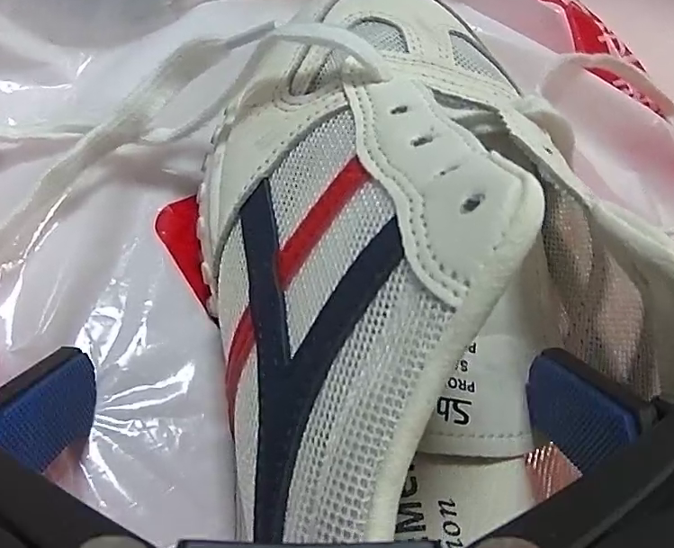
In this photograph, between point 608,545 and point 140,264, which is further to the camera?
point 140,264

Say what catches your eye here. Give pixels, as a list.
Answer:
- white shoe (334,259)

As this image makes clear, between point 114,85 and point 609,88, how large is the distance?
0.665ft

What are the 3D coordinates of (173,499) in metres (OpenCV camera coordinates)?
(-0.037, 0.052, 0.146)

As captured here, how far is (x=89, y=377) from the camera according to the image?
12.8 cm

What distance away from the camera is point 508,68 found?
269 millimetres

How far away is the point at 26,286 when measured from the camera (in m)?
0.158

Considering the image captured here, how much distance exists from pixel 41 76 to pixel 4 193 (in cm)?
4.7

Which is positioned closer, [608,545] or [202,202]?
[608,545]

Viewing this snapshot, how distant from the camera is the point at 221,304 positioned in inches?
6.15

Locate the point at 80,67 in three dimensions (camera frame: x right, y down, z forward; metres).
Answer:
(-0.083, -0.065, 0.199)

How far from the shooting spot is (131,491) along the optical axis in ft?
0.471

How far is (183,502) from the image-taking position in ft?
0.480

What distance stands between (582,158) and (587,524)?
0.721 feet

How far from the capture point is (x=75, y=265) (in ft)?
0.543

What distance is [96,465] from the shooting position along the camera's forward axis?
143 mm

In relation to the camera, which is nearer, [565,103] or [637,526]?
[637,526]

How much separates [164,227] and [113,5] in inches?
3.15
